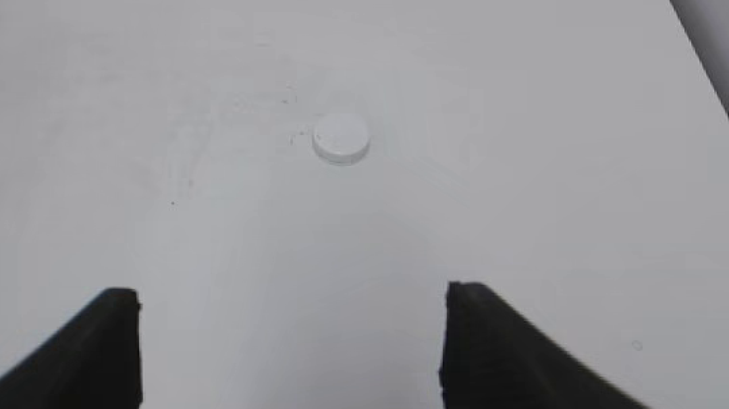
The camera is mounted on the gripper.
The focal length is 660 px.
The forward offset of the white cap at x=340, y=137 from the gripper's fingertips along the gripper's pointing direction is 32.1 cm.
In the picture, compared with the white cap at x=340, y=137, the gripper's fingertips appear lower.
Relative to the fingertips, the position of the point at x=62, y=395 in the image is lower.
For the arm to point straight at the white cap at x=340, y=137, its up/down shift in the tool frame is 7.4 cm down.
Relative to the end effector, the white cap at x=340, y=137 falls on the right.
